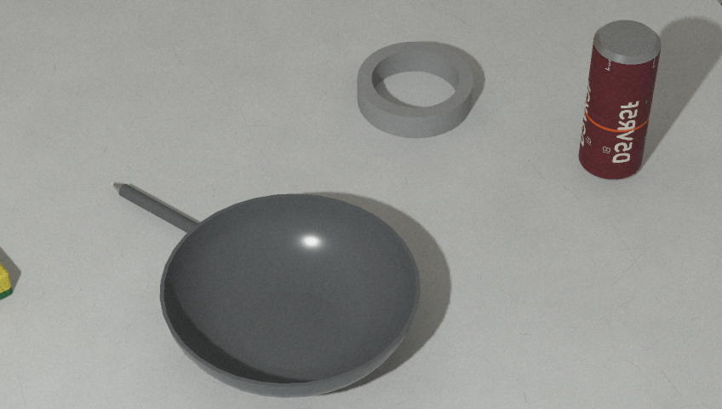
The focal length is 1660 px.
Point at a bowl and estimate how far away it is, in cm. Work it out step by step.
Pixel: (289, 294)
Edge pixels: (160, 295), (419, 295)
Apparent size = 419 − 160 = 259 px
Actual size ≈ 19.0 cm
Distance from the camera = focal length × actual size ÷ apparent size = 1660 × 19.0 ÷ 259 = 121.8 cm
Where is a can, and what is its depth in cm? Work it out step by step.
Pixel: (619, 99)
Edge pixels: (607, 179), (630, 20)
Apparent size = √((630 − 607)² + (179 − 20)²) = 161 px
Actual size ≈ 13.8 cm
Distance from the camera = focal length × actual size ÷ apparent size = 1660 × 13.8 ÷ 161 = 142.3 cm
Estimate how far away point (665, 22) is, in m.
1.530
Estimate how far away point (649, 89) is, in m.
1.315
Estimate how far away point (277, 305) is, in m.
1.276
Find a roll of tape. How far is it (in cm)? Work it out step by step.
Pixel: (415, 117)
Edge pixels: (358, 89), (472, 89)
Apparent size = 472 − 358 = 114 px
Actual size ≈ 9.8 cm
Distance from the camera = focal length × actual size ÷ apparent size = 1660 × 9.8 ÷ 114 = 142.7 cm
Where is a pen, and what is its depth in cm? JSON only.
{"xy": [155, 207], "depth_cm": 134.3}
